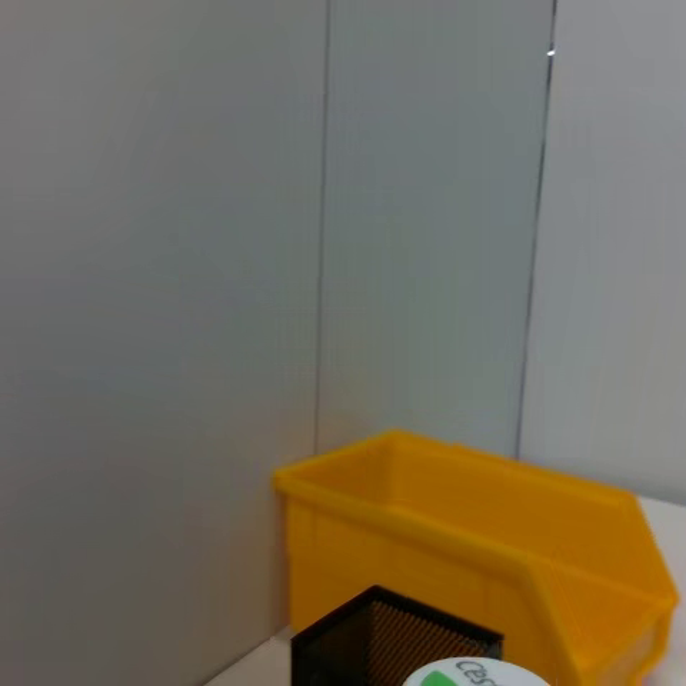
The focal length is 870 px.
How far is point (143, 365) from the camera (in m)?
0.48
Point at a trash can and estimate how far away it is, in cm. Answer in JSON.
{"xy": [485, 573], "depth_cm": 47.6}
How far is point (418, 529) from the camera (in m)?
0.50
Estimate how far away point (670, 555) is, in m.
0.73
